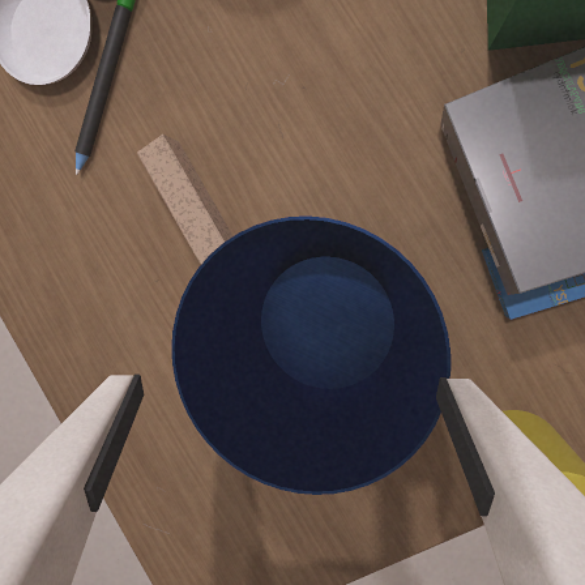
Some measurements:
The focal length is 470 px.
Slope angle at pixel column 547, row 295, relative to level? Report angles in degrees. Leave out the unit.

0

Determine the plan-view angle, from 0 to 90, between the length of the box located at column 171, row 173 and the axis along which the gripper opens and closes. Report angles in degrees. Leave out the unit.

59

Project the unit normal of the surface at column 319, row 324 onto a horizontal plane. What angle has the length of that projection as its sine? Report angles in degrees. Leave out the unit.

0

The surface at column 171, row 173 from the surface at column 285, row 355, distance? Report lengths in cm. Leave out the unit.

10

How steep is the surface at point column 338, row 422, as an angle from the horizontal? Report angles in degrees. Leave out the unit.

73

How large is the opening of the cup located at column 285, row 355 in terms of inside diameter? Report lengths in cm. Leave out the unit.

10

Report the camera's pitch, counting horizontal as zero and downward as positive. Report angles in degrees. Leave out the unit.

77

